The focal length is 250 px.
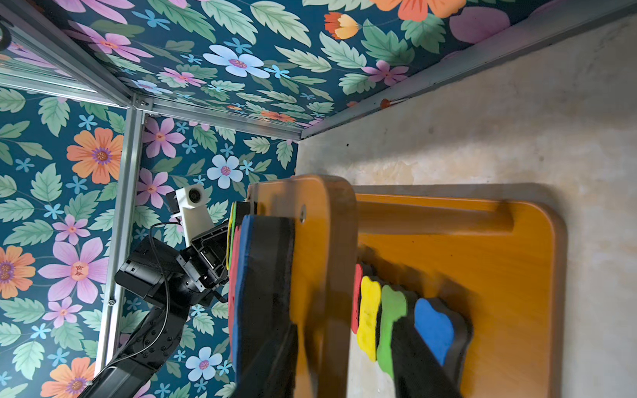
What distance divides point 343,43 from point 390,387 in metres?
0.342

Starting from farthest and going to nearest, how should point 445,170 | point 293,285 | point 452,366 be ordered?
point 445,170 → point 452,366 → point 293,285

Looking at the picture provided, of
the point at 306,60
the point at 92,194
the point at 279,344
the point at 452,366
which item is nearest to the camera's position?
the point at 279,344

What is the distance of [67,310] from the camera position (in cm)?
66.0

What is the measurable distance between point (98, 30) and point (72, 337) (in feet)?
2.221

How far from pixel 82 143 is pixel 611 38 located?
2.862 ft

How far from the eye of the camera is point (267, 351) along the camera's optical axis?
3.06 inches

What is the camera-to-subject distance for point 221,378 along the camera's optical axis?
0.792 meters

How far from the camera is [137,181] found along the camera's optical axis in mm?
664

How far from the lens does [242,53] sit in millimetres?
336

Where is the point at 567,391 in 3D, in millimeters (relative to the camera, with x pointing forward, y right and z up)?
(133, 136, -98)

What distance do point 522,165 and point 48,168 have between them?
873 millimetres

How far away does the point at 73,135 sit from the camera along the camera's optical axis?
62.4 centimetres

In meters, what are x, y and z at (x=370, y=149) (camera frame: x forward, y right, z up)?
(0.341, 0.074, 0.064)

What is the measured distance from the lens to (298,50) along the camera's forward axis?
0.301 metres

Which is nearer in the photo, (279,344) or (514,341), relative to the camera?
(279,344)

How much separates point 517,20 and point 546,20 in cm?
2.8

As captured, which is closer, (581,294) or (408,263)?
(581,294)

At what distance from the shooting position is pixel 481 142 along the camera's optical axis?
18.9 cm

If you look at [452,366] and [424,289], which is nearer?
[452,366]

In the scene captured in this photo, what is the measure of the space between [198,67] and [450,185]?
40.4 cm

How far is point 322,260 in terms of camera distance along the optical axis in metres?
0.086

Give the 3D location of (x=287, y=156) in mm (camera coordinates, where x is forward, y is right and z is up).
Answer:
(793, -91, 126)
